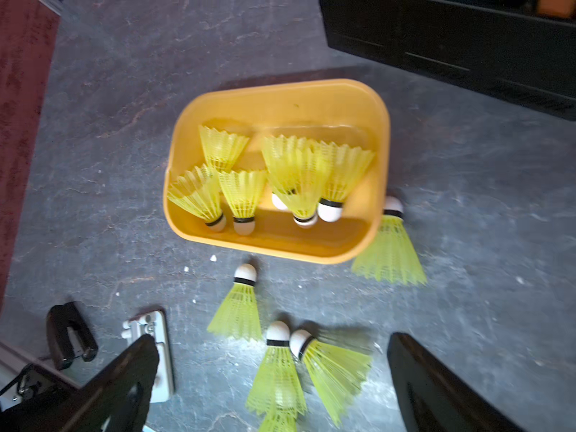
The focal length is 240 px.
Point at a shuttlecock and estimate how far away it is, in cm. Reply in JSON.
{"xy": [198, 191], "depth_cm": 26.6}
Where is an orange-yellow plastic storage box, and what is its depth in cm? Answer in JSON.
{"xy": [332, 110], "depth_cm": 27.0}
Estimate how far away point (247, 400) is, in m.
0.284
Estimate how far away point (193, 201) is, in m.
0.274
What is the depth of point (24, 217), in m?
0.525
